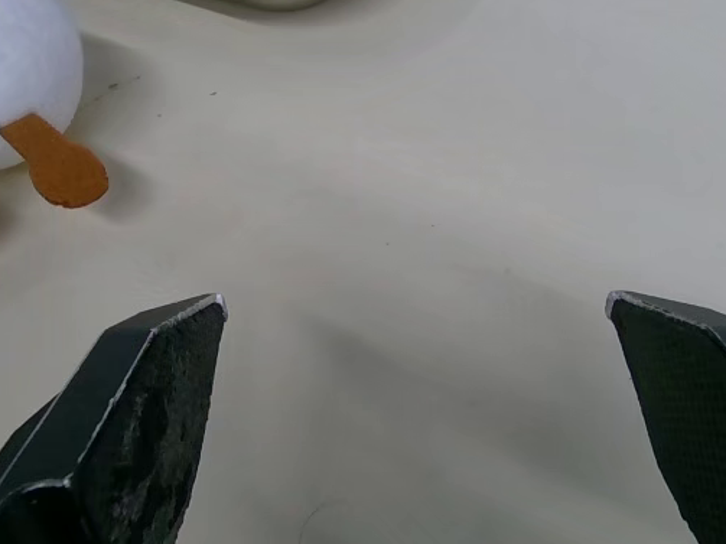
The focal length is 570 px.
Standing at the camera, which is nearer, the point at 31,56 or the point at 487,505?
the point at 487,505

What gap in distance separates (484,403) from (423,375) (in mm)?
15

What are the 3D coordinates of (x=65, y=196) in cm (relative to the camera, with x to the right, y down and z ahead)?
(-8.5, -2.1, 16.1)

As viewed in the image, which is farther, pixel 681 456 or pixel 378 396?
pixel 378 396

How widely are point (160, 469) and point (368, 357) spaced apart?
70 mm

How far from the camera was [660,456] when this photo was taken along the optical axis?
0.276 feet

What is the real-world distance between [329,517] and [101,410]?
63 mm

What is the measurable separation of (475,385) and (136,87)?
16.4 cm

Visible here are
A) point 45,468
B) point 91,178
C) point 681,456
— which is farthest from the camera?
point 91,178

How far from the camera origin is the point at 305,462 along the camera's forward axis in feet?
0.386

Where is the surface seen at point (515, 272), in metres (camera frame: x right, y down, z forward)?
(0.040, 0.000, 0.148)

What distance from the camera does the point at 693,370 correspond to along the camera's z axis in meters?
0.076

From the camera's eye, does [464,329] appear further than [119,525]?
Yes

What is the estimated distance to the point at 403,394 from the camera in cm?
12.7

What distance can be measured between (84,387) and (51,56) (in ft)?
0.497

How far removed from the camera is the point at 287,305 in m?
0.145

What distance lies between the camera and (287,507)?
0.110 meters

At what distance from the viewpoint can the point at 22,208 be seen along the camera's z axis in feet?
0.555

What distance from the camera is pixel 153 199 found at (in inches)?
6.77

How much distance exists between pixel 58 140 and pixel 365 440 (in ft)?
0.411

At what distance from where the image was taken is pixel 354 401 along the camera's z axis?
0.128m

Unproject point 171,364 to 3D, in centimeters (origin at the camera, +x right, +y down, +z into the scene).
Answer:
(-2.6, 1.2, 7.6)

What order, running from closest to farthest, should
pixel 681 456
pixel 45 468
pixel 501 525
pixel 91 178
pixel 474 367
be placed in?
pixel 45 468 → pixel 681 456 → pixel 501 525 → pixel 474 367 → pixel 91 178
